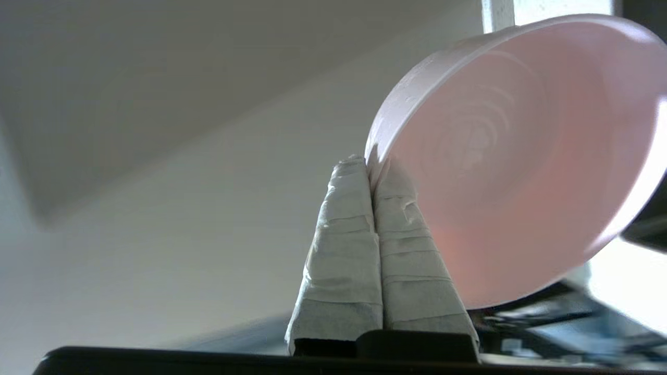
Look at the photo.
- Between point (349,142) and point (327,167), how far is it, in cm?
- My estimate is 5.3 centimetres.
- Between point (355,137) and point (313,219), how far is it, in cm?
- My estimate is 14.7 centimetres.
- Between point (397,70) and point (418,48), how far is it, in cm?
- My estimate is 4.7 centimetres.
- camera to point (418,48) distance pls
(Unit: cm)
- Somewhere near 51.5 centimetres.
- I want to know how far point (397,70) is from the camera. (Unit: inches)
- It's about 20.4 inches away.
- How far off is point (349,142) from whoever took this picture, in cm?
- Approximately 52.8 centimetres.
